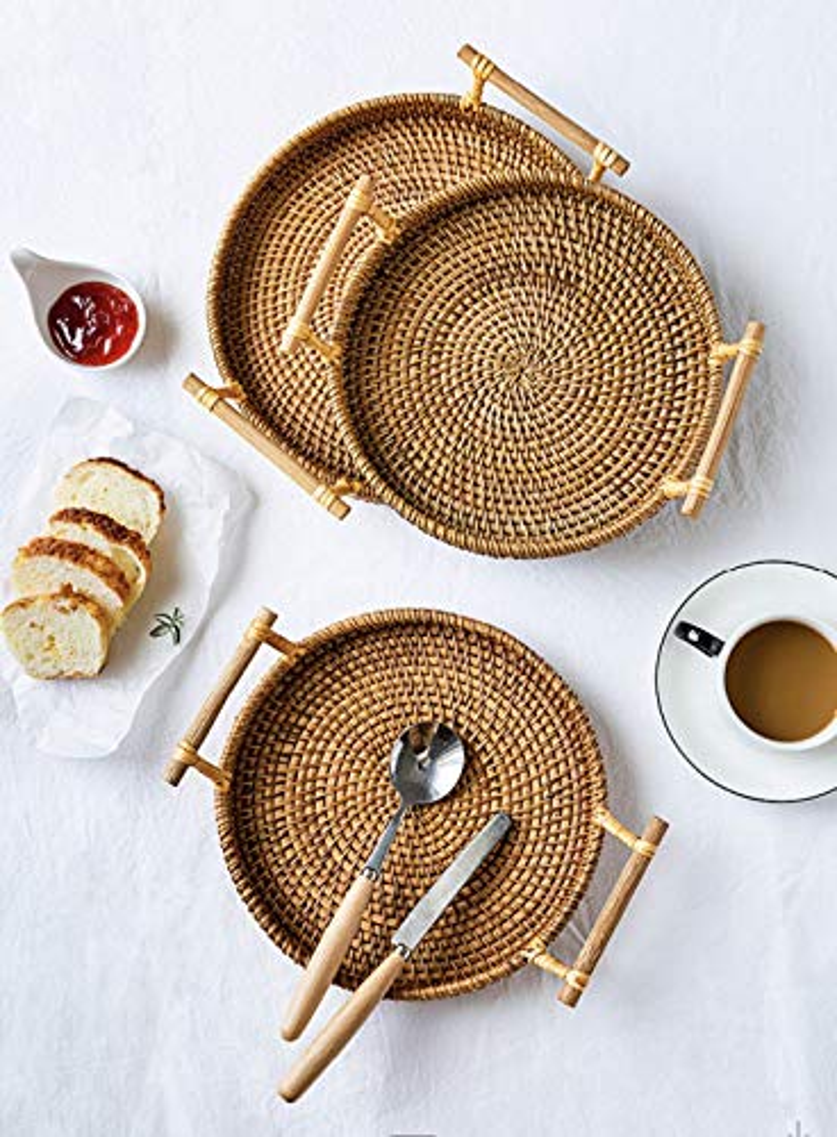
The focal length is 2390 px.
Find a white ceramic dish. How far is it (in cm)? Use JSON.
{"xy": [60, 280], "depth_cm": 140.1}
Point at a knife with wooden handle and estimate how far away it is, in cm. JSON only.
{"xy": [392, 960], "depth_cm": 130.9}
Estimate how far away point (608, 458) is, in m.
1.340
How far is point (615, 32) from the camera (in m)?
1.389
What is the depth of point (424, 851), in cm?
135.9
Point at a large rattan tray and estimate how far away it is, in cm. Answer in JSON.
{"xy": [349, 797], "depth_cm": 136.9}
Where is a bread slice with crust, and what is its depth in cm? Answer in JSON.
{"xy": [71, 574], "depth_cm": 138.9}
